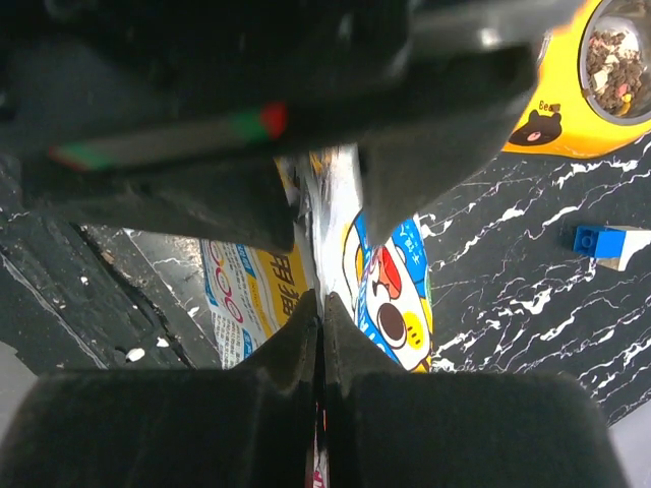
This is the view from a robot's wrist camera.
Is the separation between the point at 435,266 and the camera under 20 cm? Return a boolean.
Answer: False
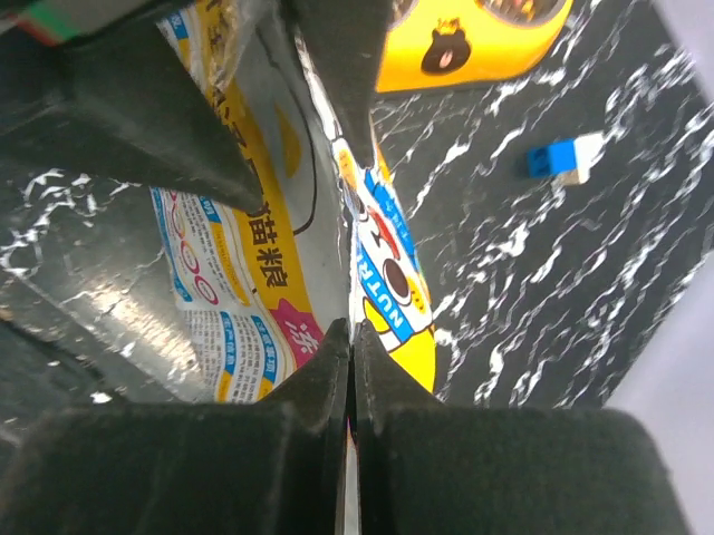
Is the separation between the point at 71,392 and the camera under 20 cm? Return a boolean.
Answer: False
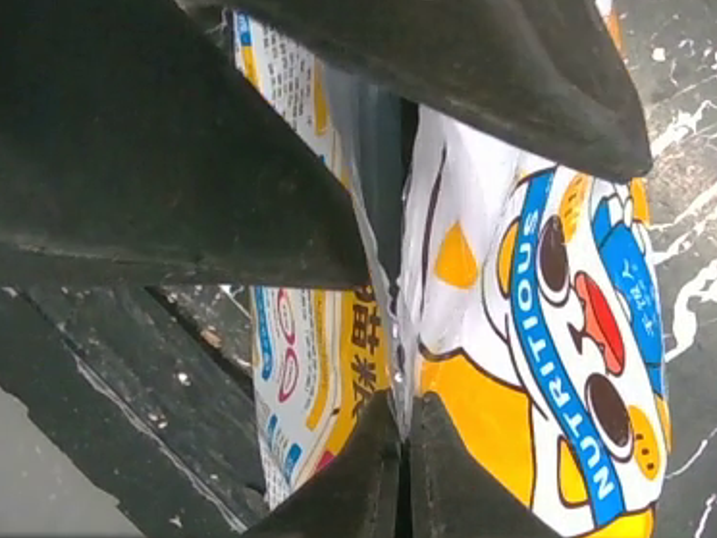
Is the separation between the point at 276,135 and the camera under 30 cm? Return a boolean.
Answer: True
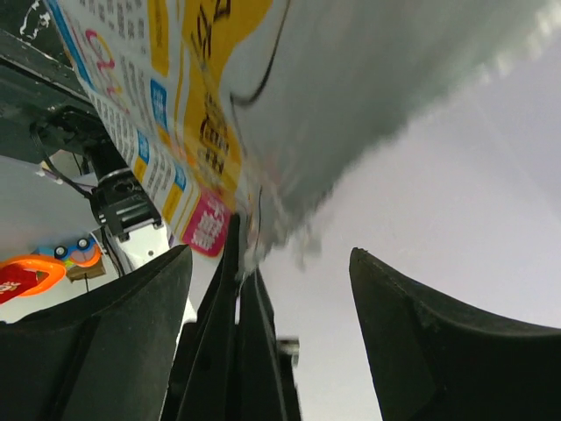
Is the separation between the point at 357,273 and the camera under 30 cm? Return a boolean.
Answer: True
